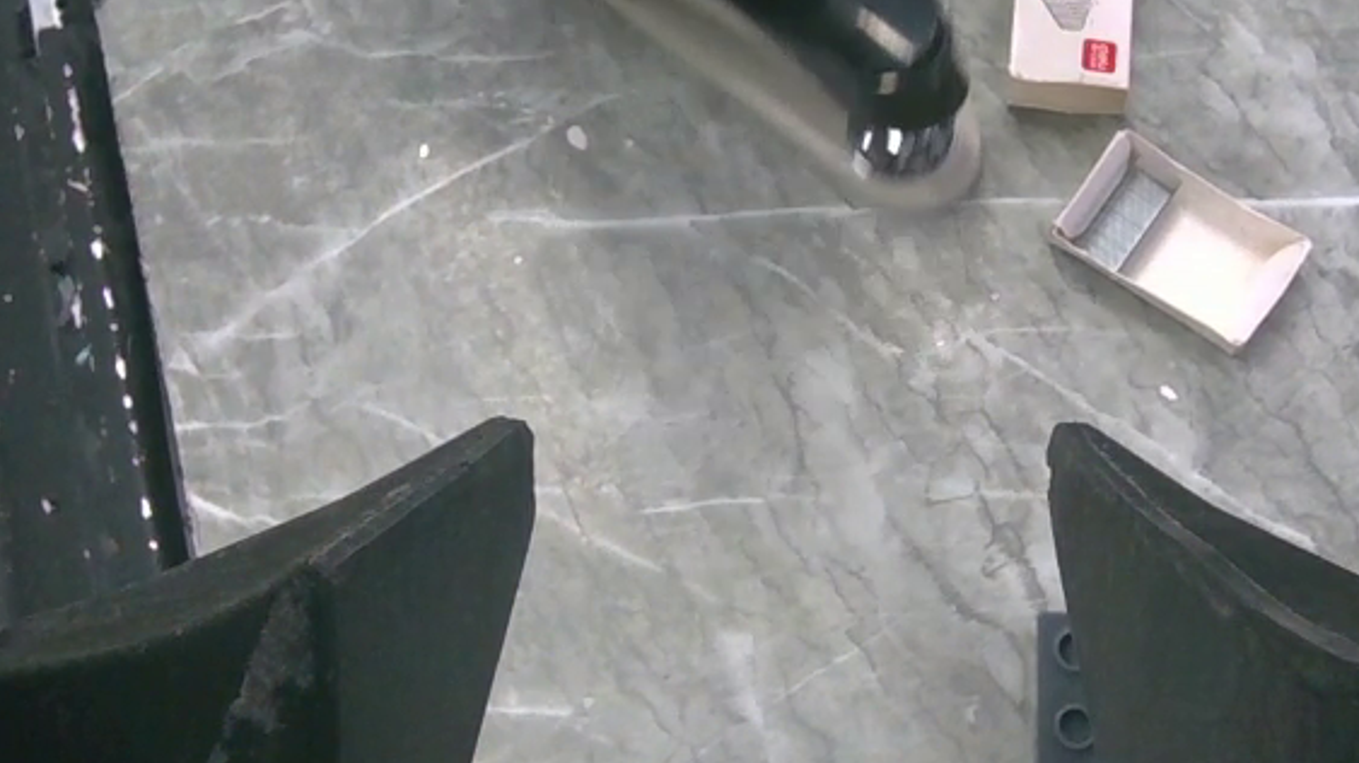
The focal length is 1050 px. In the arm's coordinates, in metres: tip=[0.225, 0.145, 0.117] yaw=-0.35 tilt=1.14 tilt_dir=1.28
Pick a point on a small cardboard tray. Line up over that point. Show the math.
Small cardboard tray: pixel (1150, 225)
Spot straight below the gripper: (865, 515)
Gap right in the image ≈ 0.073 m
Gap up in the image ≈ 0.069 m
Image right, in the arm's axes = (cos(yaw), sin(yaw)) = (cos(-0.35), sin(-0.35)) = (0.939, -0.343)
Image up, in the arm's axes = (-sin(yaw), cos(yaw)) = (0.343, 0.939)
Move = gap right × image right + gap up × image up = 0.073 × (0.939, -0.343) + 0.069 × (0.343, 0.939) = (0.092, 0.040) m
Target = tip + move = (0.225, 0.145) + (0.092, 0.040) = (0.317, 0.185) m
Distance to move = √(0.092² + 0.040²) = 0.100 m
Lined up to begin with (within 0.02 m)? 0.100 ≥ 0.02, so no
